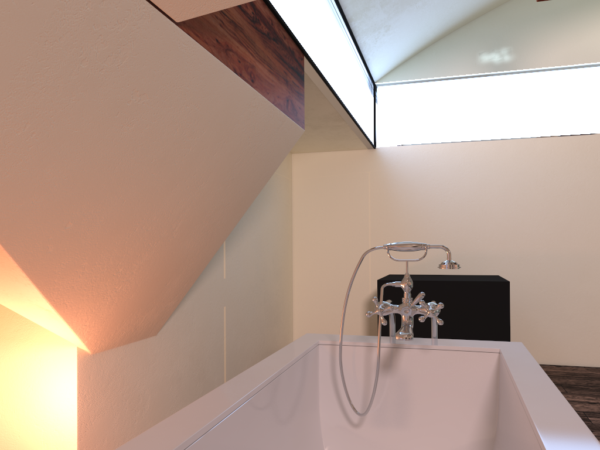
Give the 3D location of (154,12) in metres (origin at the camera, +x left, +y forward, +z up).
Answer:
(0.34, 1.22, 0.55)

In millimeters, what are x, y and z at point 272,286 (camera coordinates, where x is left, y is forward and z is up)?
(236, 4410, -344)

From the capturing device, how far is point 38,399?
2155 millimetres

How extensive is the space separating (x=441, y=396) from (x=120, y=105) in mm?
1362

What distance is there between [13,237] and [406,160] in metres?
3.87

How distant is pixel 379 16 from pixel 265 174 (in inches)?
78.8

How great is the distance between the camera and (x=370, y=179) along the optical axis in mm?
4796

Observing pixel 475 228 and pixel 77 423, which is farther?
pixel 475 228

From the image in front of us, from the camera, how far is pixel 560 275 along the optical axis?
4.34 m

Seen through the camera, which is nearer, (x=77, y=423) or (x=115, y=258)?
(x=115, y=258)

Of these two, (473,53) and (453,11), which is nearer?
(453,11)

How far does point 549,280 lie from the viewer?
172 inches

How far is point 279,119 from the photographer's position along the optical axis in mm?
2145

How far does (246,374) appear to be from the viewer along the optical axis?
1409 millimetres

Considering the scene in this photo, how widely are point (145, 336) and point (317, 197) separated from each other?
271 centimetres

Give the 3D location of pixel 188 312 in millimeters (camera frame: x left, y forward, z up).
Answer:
(641, 2996, -386)

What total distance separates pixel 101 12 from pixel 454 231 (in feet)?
12.9

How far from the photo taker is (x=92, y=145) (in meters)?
1.33

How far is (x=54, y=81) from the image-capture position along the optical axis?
3.64 ft

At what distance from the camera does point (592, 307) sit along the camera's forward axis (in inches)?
169

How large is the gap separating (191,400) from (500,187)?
10.2 feet

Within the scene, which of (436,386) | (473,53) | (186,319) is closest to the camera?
(436,386)

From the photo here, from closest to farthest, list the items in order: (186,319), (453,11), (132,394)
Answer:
(132,394), (186,319), (453,11)
